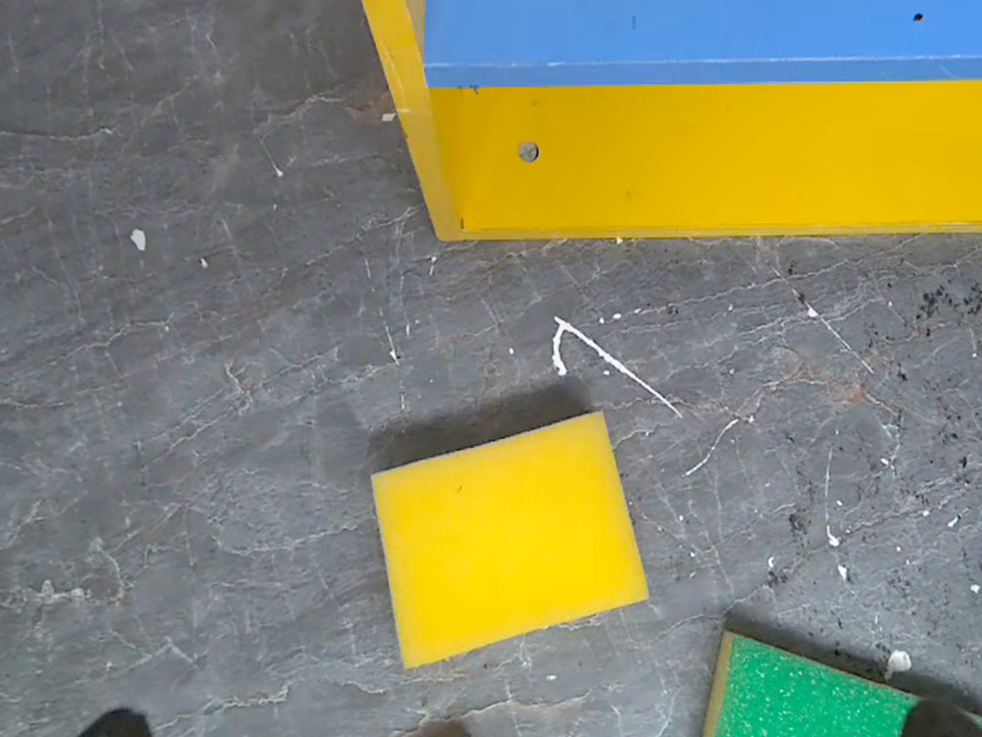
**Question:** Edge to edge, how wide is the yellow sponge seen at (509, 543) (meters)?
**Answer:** 0.10

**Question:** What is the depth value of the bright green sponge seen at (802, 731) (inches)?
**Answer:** 12

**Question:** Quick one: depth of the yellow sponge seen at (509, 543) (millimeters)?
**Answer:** 313

